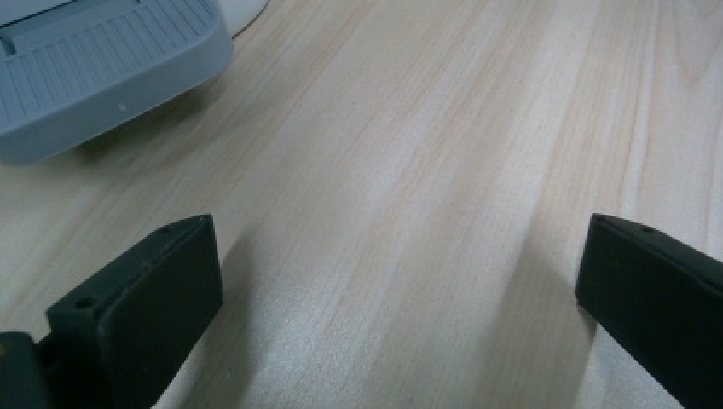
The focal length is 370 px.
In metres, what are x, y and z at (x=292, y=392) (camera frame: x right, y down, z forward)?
(-0.016, 0.045, 0.088)

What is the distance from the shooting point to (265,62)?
13.6 centimetres

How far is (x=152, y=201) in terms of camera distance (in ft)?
0.363

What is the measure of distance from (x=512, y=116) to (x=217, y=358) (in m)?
0.115

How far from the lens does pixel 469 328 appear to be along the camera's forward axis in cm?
9.4

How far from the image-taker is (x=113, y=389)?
56 millimetres

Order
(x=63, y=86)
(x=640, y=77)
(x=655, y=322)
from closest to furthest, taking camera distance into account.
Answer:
(x=655, y=322), (x=63, y=86), (x=640, y=77)

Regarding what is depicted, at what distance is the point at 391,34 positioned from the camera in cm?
14.3

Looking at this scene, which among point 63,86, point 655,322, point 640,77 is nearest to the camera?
point 655,322

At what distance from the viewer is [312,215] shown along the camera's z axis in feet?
0.355

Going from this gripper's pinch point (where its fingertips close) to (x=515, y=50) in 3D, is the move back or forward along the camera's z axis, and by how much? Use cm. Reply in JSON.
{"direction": "forward", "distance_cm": 2.6}

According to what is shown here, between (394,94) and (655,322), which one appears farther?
(394,94)

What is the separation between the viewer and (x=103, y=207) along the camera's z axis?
0.110 meters

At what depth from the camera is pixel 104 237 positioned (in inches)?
4.15

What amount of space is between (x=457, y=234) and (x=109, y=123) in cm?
9.7

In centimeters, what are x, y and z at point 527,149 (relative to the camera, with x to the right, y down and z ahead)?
(5.3, -1.8, 11.9)

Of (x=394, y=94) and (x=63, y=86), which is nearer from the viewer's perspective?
(x=63, y=86)

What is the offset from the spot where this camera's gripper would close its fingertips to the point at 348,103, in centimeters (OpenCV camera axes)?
(-1.4, -4.2, 1.3)

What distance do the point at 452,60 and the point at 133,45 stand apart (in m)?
0.102

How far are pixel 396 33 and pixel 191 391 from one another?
13.5 cm

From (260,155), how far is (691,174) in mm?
135

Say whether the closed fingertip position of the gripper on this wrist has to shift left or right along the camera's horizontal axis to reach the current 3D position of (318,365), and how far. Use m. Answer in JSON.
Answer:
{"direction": "left", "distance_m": 0.020}

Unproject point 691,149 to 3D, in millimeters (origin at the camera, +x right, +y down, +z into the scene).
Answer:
(107, -18, 119)

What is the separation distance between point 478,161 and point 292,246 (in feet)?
0.206

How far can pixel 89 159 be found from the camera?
11.7cm

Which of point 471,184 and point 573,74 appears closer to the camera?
point 471,184

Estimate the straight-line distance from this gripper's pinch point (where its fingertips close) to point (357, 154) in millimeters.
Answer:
26
